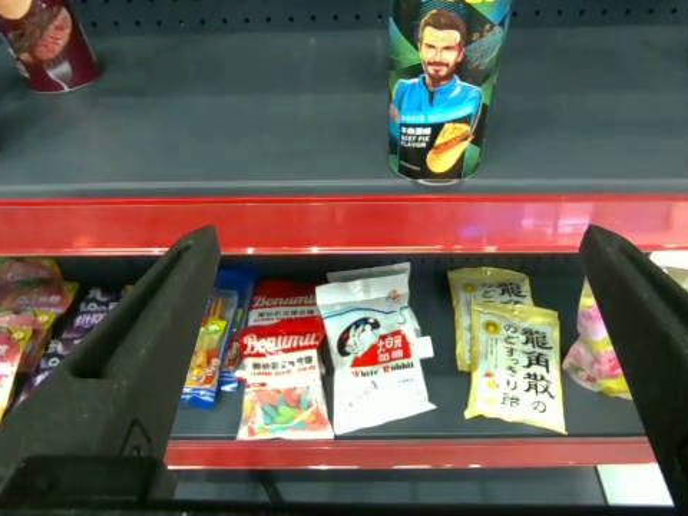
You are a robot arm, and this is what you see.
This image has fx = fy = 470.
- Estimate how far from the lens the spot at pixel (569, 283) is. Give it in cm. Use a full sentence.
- The spot at pixel (569, 283) has a depth from the camera of 79.1cm.
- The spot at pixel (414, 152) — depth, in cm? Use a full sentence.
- The distance between the lens and the spot at pixel (414, 152) is 30.0cm.
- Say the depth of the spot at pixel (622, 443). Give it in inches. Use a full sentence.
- The spot at pixel (622, 443) is at a depth of 24.7in.
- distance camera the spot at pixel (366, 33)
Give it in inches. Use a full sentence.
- The distance between the lens and the spot at pixel (366, 33) is 20.7in.
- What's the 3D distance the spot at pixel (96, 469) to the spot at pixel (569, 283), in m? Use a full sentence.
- distance from the spot at pixel (96, 469) to the spot at pixel (569, 283) is roughly 0.841m
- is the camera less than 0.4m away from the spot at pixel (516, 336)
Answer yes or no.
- no
